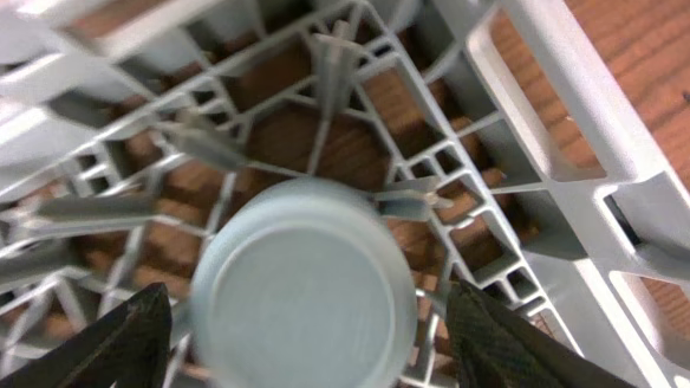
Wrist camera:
**Question:** lateral offset of the small pale cup at pixel (303, 282) from the gripper fingers?
**Answer:** Maybe 1 mm to the left.

**Question:** How much should the hand move up or down, in its own frame, to line up with the small pale cup at pixel (303, 282)?
**Answer:** 9 mm up in the tool frame.

